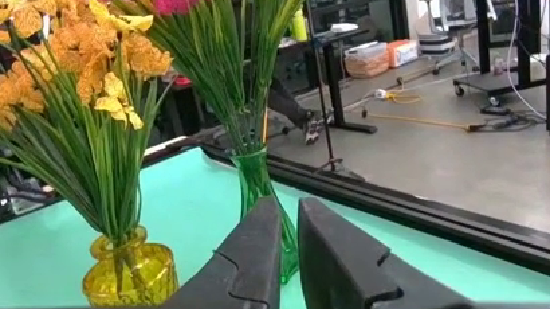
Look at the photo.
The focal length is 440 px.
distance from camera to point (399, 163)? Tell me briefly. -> Close to 2.70 meters.
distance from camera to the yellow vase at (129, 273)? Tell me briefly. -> Close to 0.33 meters.
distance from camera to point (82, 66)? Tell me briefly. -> Close to 0.27 meters.
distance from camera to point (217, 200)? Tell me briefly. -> Close to 0.60 meters.
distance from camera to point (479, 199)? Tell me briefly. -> Close to 2.14 meters.
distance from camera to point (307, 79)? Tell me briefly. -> Close to 3.81 meters.
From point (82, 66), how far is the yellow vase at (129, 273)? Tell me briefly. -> Best guess: 0.16 meters.
